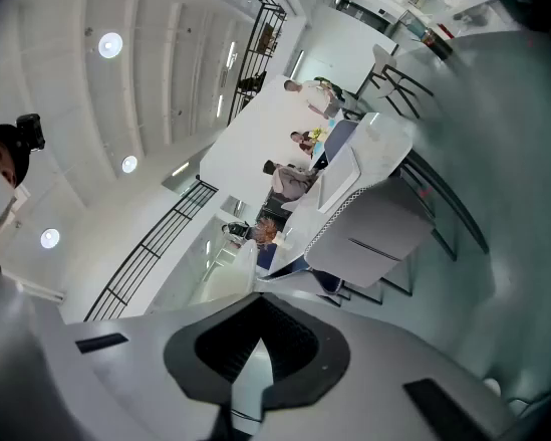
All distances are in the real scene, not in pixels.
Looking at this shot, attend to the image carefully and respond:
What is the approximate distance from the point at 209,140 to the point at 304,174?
254.95 inches

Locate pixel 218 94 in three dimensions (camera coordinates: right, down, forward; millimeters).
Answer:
(-2444, -5638, 5362)

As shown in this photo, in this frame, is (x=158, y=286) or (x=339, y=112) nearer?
(x=339, y=112)

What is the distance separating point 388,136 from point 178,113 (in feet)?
23.61

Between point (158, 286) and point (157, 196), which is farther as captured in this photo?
point (157, 196)

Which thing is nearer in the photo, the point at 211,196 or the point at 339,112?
the point at 339,112

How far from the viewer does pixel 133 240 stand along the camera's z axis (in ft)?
10.98

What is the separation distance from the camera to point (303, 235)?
33.02 inches

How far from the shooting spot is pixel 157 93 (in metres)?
3.47

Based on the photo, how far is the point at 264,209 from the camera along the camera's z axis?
4.40m

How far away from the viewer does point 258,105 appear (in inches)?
115.56

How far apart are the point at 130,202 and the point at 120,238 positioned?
130.5 centimetres

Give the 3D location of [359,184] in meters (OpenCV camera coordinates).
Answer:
(0.308, -0.130, 0.515)

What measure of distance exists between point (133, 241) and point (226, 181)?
344.6cm

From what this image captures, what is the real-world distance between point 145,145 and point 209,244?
15.400ft

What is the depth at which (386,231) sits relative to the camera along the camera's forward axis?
1.331 ft

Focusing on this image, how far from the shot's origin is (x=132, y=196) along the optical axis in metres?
3.87

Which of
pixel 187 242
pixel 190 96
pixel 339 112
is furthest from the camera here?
pixel 190 96

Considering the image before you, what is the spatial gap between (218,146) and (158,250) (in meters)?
3.50

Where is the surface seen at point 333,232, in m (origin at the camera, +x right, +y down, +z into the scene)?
(0.162, 0.033, 0.411)

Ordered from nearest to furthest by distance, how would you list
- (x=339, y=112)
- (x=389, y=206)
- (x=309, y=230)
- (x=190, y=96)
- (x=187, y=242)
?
(x=389, y=206), (x=309, y=230), (x=339, y=112), (x=187, y=242), (x=190, y=96)

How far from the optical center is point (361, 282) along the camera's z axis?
1.868 feet

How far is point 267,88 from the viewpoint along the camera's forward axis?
8.633ft
